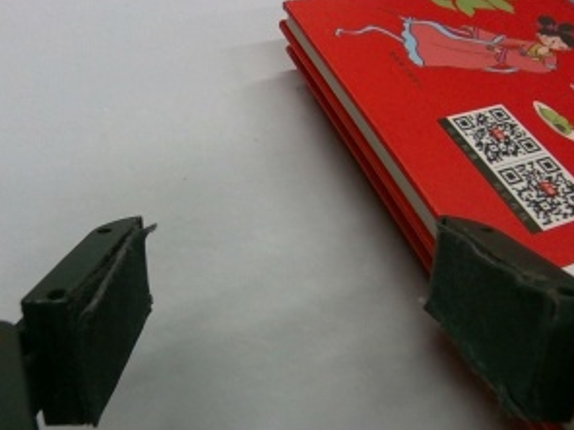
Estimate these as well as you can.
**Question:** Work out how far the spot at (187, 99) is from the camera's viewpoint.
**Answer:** approx. 6.5 inches

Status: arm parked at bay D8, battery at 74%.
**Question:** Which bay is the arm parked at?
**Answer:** The arm is parked at bay D8.

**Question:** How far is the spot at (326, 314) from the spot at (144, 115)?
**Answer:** approx. 3.9 inches

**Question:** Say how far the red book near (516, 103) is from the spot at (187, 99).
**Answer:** approx. 4.7 inches

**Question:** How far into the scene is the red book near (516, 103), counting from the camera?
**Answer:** approx. 5.7 inches

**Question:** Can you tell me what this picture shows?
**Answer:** A red book with a cartoon figure and QR codes on its cover lies on a pale surface, with two dark gripper fingers in the foreground.

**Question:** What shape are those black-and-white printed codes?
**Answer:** Square

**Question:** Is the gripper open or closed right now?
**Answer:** Open

